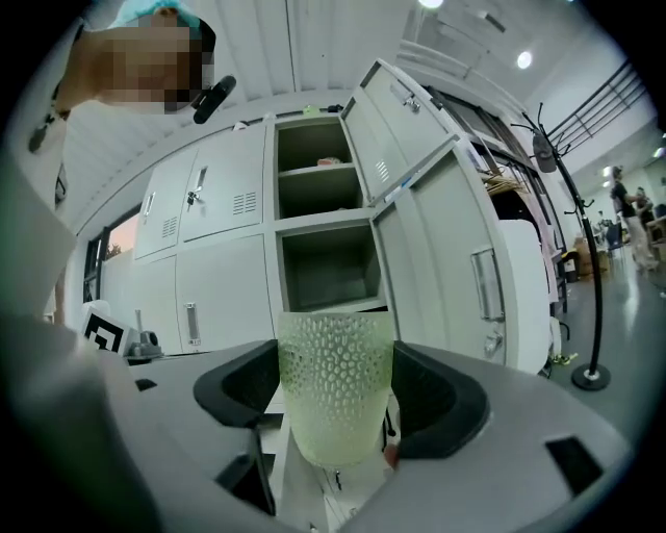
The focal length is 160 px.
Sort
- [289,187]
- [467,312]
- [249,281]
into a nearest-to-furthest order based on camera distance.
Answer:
1. [467,312]
2. [249,281]
3. [289,187]

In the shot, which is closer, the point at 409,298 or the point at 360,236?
the point at 409,298

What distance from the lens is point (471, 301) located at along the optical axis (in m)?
0.179

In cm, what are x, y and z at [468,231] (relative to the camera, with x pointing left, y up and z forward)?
(-18.7, 4.8, 17.7)

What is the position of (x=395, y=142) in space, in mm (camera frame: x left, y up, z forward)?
(-142, 282, 291)

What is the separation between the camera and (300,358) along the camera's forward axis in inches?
3.48

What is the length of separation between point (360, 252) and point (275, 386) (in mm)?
670

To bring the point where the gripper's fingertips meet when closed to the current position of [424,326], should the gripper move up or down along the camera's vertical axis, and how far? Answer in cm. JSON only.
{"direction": "down", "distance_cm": 6.2}

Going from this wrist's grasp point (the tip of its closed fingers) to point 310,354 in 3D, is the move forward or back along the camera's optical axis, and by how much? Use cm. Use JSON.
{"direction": "back", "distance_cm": 2.0}

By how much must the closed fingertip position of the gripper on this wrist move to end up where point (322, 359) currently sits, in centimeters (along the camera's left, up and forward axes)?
(0.0, -0.3, -2.1)

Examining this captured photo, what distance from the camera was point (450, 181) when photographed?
18.7cm

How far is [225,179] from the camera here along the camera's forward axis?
393mm

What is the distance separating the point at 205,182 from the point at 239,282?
363 mm

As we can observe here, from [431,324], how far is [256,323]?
0.363 meters

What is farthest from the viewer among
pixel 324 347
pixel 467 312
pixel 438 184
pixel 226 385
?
pixel 438 184

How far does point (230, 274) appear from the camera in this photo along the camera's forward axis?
0.346 meters

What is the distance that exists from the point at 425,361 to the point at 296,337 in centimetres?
7.4

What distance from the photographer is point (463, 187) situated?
17.0 cm

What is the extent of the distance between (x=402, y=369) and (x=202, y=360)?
0.367ft

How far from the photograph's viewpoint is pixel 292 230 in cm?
38.2

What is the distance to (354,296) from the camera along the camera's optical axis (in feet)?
2.455

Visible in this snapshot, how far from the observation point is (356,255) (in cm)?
77.6

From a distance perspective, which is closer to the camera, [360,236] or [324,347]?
[324,347]

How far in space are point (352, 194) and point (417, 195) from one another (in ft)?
1.396

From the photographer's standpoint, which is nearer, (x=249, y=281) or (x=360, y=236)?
(x=249, y=281)

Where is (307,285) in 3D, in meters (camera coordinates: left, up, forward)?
(0.126, -0.096, 0.749)

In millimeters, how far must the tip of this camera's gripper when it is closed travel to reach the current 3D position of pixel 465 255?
221
